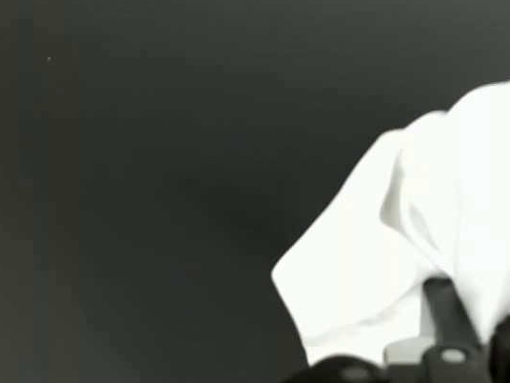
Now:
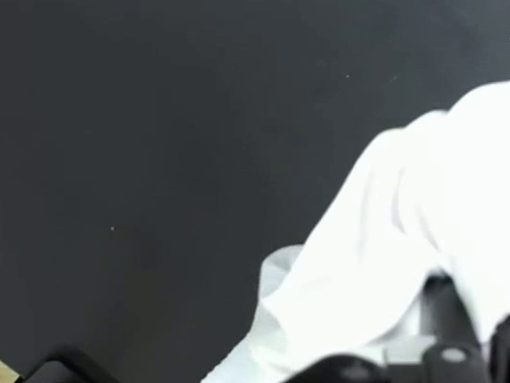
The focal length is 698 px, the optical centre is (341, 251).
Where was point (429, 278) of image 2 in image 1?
moved
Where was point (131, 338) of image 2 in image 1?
out of view
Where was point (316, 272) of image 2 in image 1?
moved
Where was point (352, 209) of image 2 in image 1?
moved
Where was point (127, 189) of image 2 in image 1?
out of view
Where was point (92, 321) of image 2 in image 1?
out of view
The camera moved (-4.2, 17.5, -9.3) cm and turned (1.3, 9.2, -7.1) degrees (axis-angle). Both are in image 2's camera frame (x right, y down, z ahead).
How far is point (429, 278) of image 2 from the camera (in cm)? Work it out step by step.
Match in image 1: it moved, so can't triangulate
Depth ~ 16.7 cm
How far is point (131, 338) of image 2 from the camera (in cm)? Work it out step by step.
Match in image 1: out of view, so can't triangulate
Depth ~ 49.0 cm
